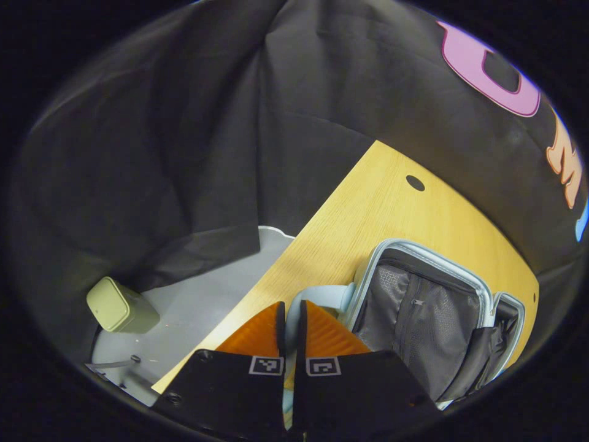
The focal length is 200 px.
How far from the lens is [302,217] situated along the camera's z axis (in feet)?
2.81

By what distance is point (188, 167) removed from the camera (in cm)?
46.0

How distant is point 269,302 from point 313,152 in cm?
54.0

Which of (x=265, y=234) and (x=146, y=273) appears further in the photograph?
(x=265, y=234)

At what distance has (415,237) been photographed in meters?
0.27

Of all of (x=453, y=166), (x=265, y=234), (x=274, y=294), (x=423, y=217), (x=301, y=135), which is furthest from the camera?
(x=265, y=234)

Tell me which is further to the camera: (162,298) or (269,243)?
(269,243)

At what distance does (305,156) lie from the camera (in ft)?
1.99

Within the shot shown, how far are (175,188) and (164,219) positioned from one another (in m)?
0.12

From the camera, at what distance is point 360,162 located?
36.6 cm

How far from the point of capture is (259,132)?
548 millimetres

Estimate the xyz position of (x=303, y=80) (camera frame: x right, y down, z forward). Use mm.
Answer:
(22, -425, 396)

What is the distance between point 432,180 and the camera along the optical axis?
401 mm

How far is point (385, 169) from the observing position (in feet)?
1.23

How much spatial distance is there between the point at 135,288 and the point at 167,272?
0.604 ft

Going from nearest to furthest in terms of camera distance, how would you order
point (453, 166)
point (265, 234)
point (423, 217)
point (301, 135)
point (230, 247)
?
point (423, 217) < point (453, 166) < point (301, 135) < point (230, 247) < point (265, 234)

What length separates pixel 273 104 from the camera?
1.545 feet

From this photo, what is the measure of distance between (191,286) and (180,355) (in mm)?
368

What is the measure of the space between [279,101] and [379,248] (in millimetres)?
523

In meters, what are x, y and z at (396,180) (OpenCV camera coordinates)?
(0.209, -0.095, 0.356)

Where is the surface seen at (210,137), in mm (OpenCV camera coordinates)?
(-220, -250, 439)

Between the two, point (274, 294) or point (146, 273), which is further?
point (146, 273)

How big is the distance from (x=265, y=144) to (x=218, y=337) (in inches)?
23.80
